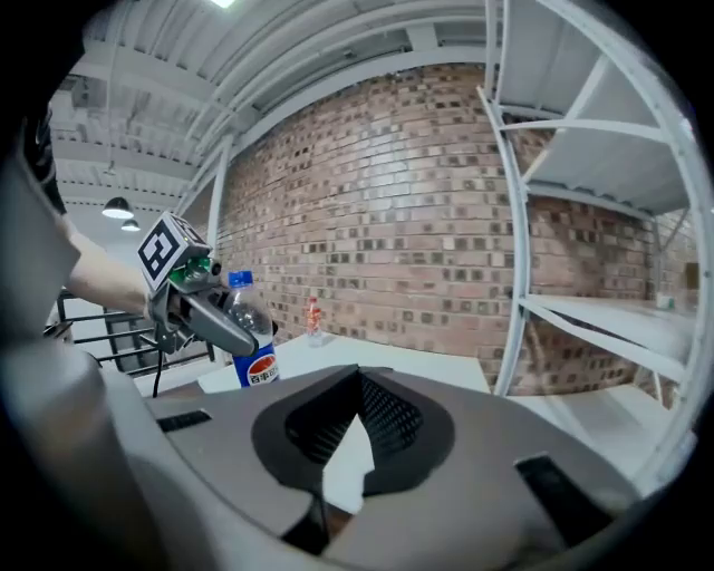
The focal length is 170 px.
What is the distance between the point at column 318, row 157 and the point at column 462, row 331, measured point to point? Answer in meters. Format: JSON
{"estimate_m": 1.205}
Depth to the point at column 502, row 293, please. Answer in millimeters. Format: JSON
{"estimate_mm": 530}
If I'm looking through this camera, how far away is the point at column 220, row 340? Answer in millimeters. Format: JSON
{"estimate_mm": 141}
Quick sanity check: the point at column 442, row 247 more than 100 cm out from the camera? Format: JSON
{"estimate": false}
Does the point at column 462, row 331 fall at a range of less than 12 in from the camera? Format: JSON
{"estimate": false}
